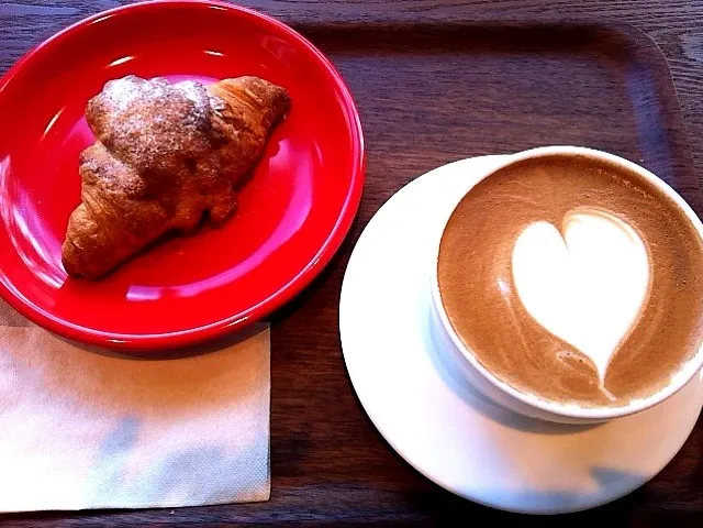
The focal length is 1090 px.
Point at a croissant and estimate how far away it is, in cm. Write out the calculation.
Location: (163, 162)
Endpoints: (62, 250), (264, 80)
Apparent size = √((264 - 62)² + (250 - 80)²) = 264 px
True size ≈ 12.3 cm
Depth = focal length × true size / apparent size = 1090 × 12.3 / 264 = 50.8 cm
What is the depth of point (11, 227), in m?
0.510
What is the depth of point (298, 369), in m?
0.494
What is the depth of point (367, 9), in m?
0.573
